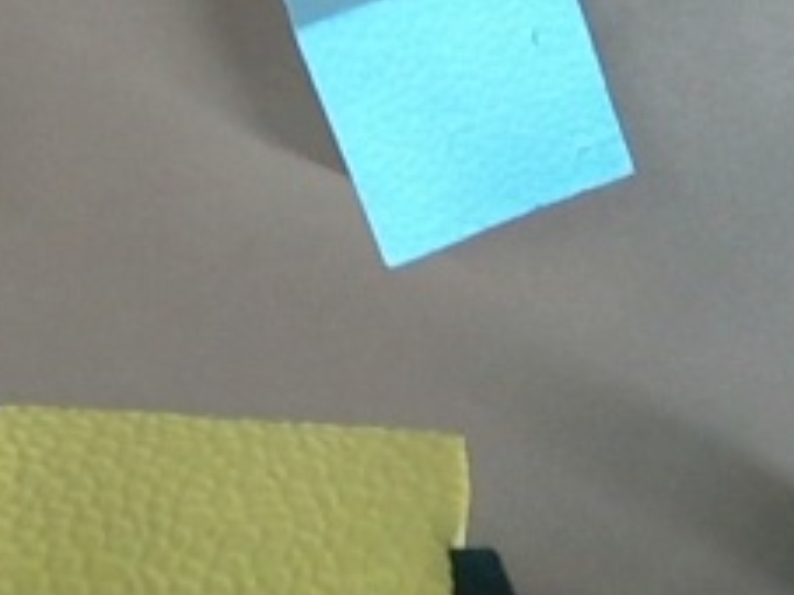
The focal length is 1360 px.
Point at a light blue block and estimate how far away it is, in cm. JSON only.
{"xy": [442, 29], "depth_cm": 29.1}
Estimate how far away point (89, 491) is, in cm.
15.2
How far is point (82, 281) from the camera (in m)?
0.367
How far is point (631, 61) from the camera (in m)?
0.360
